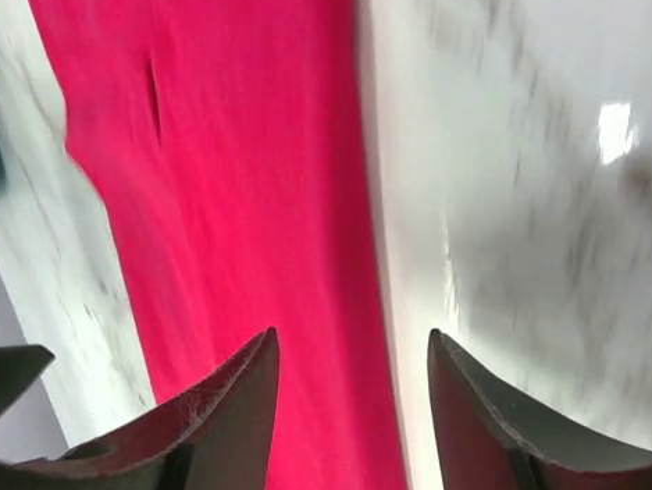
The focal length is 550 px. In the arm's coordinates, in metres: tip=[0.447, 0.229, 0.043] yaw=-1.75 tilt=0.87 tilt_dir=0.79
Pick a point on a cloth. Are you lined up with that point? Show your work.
Cloth: pixel (202, 57)
Spot straight below the gripper: (419, 310)
Error right in the image ≈ -0.085 m
Error up in the image ≈ 0.072 m
Image right, in the arm's axes = (cos(yaw), sin(yaw)) = (cos(-1.75), sin(-1.75)) = (-0.178, -0.984)
Image up, in the arm's axes = (-sin(yaw), cos(yaw)) = (0.984, -0.178)
Move = error right × image right + error up × image up = -0.085 × (-0.178, -0.984) + 0.072 × (0.984, -0.178) = (0.086, 0.071) m
New position = tip + move = (0.447, 0.229) + (0.086, 0.071) = (0.533, 0.300) m
Distance to move = √(0.086² + 0.071²) = 0.112 m
Lined up (within 0.02 m)? 0.112 ≥ 0.02, so no
